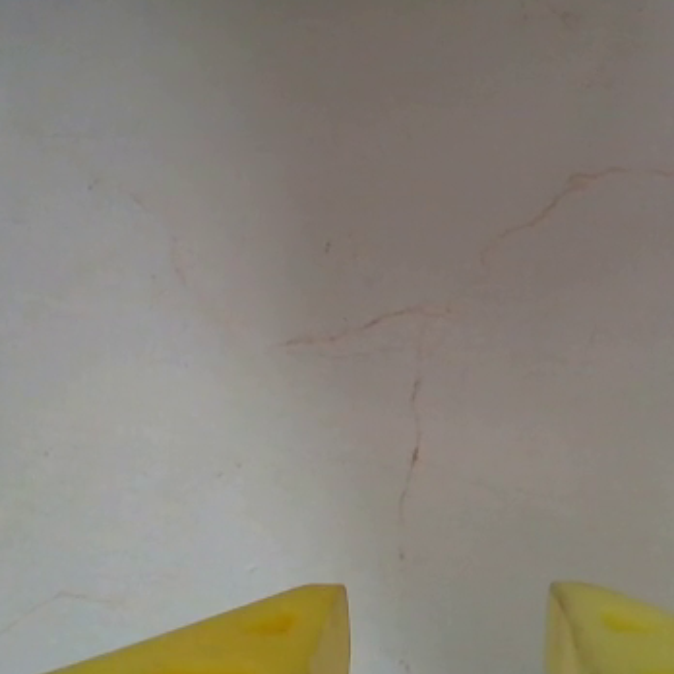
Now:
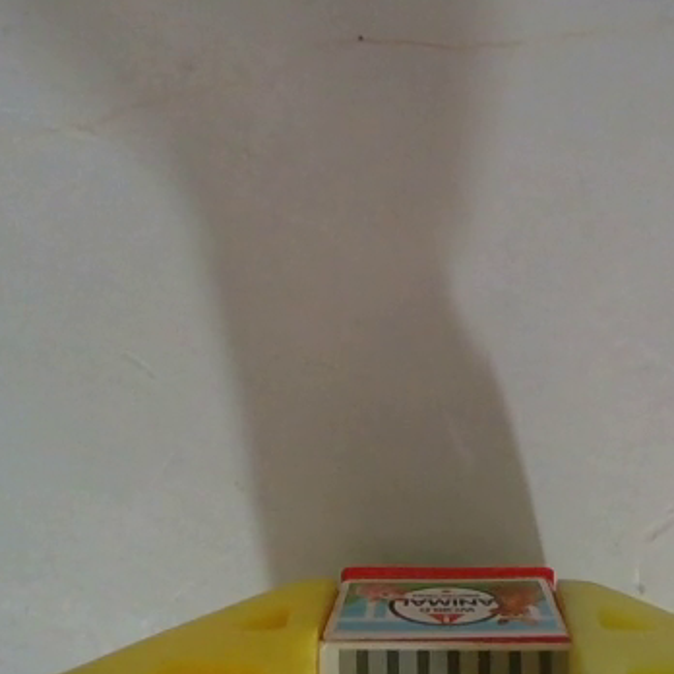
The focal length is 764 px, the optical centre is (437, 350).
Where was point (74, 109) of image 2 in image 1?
out of view
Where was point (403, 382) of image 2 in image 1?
out of view
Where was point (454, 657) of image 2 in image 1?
out of view
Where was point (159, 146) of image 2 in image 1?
out of view
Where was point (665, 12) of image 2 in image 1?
out of view
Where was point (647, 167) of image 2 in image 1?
out of view
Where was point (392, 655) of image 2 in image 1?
out of view
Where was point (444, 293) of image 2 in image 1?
out of view
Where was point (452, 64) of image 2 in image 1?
out of view
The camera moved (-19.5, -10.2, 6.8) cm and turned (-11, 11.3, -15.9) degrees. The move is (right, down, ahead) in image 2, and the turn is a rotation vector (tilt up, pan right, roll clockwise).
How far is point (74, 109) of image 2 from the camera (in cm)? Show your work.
Same point in image 1: out of view, so can't triangulate
Depth ≈ 11.3 cm
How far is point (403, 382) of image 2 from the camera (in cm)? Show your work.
Same point in image 1: out of view, so can't triangulate
Depth ≈ 11.2 cm
